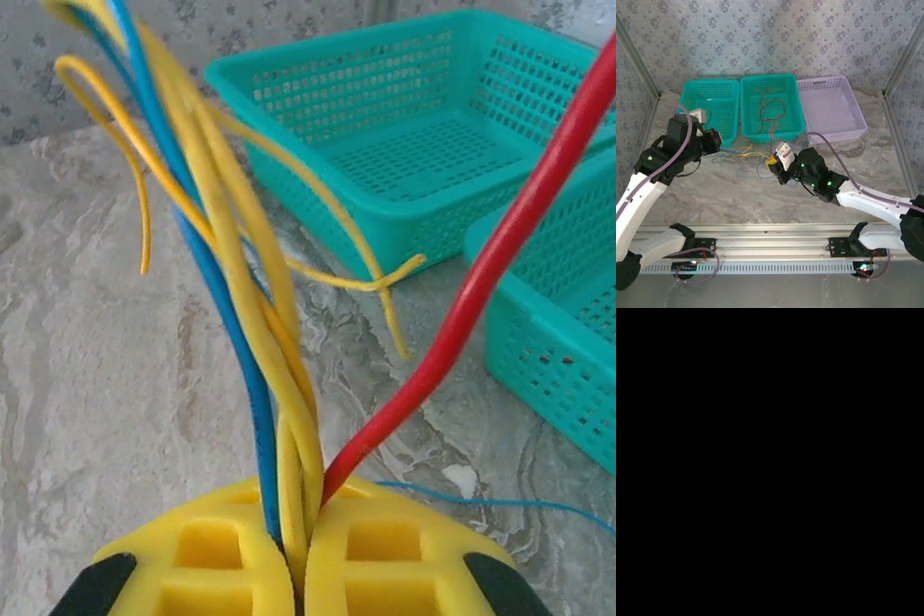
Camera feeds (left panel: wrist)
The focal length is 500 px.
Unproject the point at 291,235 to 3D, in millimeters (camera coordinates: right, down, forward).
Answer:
(-14, -64, 440)

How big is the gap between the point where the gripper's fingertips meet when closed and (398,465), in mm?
219

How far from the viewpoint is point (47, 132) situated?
1.944ft

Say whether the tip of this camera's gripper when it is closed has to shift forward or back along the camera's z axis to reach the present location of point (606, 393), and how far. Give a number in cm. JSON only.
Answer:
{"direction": "forward", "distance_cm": 15.9}

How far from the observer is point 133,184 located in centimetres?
48.2

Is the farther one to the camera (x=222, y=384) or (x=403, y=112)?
(x=403, y=112)

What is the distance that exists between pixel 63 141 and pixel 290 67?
26.2 cm

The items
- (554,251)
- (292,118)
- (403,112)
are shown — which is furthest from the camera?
(403,112)

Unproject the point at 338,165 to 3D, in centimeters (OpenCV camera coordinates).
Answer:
(3.1, -14.7, 51.6)

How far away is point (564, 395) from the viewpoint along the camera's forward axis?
283 millimetres

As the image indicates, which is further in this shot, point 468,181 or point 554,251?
point 554,251

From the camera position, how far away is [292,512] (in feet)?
0.226

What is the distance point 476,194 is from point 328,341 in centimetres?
13.8

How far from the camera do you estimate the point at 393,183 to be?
497 mm

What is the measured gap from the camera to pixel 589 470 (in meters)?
0.301

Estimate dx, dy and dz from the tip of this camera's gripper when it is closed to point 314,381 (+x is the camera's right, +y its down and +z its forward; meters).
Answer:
(0.006, 0.014, 0.241)

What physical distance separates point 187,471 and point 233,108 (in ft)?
0.875

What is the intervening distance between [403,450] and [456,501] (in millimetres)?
40

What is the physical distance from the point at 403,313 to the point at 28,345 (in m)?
0.271

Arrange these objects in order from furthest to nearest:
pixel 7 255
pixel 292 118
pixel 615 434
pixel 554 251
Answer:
pixel 292 118 → pixel 7 255 → pixel 554 251 → pixel 615 434

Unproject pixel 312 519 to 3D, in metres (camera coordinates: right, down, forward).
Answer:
(0.001, 0.030, 0.071)

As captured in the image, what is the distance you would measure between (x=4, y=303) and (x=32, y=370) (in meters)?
0.074

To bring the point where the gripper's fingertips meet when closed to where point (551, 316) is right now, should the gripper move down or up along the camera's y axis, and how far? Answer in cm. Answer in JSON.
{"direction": "up", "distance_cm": 3.2}

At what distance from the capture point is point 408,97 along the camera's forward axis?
1.850 feet

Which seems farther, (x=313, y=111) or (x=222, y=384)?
(x=313, y=111)

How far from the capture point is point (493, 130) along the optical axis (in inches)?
22.48

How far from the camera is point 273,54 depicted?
0.451 m
